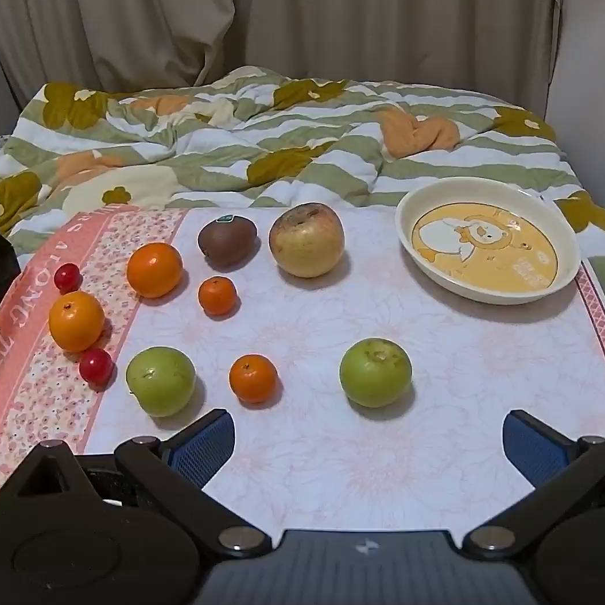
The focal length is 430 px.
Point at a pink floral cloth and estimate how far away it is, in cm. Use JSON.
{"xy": [336, 465], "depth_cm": 29.6}
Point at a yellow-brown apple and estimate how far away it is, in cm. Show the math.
Pixel: (306, 239)
Endpoints: (274, 258), (341, 224)
Apparent span = √((341 - 274)² + (258 - 224)²) = 75 px
Physical span ≈ 6.9 cm
Distance from the camera = focal length · physical span / apparent span = 430 · 6.9 / 75 = 39.6 cm
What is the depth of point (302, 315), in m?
0.39
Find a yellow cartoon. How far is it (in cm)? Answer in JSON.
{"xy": [485, 241], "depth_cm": 45.8}
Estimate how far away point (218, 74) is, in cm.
130.6
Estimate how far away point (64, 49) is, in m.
1.08
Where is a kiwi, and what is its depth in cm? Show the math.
Pixel: (225, 241)
Endpoints: (203, 254), (256, 228)
Apparent span = √((256 - 203)² + (254 - 228)²) = 59 px
Physical span ≈ 6.1 cm
Distance from the camera = focal length · physical span / apparent span = 430 · 6.1 / 59 = 44.5 cm
